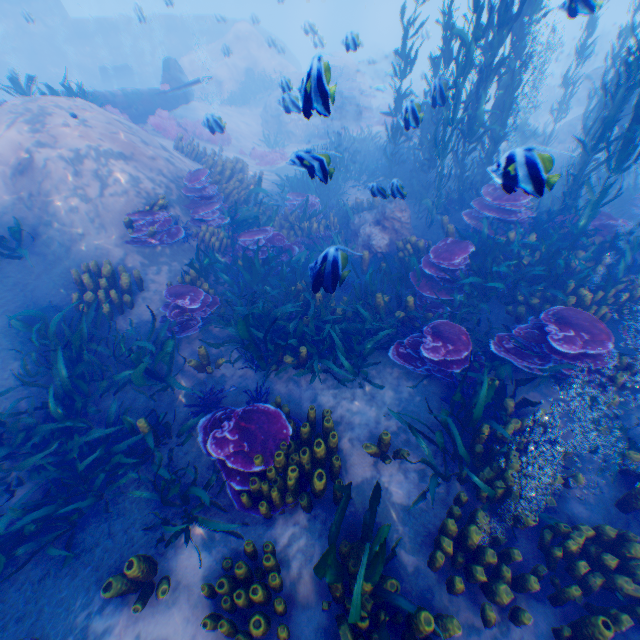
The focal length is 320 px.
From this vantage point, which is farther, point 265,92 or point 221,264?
point 265,92

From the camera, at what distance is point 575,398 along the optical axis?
5.20 metres

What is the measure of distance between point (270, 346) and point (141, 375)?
6.86ft

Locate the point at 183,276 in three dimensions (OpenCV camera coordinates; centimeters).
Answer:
(-315, -100, 739)

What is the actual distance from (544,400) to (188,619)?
5.78m

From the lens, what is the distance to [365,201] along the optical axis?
12.2 metres

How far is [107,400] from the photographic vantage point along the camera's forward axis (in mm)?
5523

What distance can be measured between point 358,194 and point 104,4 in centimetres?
11049

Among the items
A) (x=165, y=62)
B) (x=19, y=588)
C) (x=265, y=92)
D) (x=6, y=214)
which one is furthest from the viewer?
(x=265, y=92)

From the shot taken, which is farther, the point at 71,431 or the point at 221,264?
the point at 221,264

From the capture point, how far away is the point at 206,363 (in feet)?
19.9

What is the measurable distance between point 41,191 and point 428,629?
387 inches

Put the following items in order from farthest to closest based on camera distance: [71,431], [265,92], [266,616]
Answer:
[265,92] > [71,431] > [266,616]

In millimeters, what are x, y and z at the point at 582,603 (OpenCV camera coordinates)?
(2894, 3125, 3527)

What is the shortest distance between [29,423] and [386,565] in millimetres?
5541

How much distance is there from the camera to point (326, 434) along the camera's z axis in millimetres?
4582

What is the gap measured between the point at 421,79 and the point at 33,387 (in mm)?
20179

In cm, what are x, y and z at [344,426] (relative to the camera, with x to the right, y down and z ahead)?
(40, 173, 520)

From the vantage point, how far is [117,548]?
3.98m

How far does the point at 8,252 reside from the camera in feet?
21.8

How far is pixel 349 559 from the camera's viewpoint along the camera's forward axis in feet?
11.4

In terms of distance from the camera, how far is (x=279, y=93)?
21391 millimetres

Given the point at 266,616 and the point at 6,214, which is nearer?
the point at 266,616
